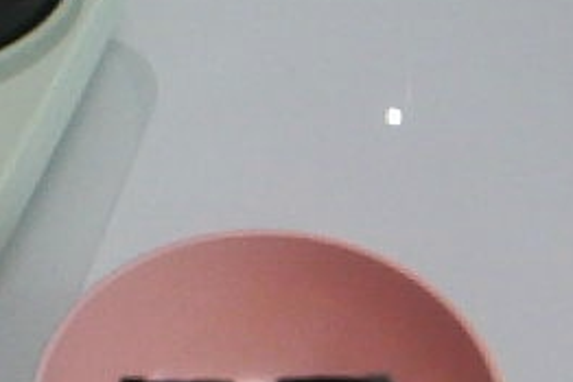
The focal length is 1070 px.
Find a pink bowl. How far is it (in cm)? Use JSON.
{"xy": [250, 308], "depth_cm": 36.6}
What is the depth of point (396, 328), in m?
0.344
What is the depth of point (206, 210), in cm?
45.5
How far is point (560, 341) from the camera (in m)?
0.402
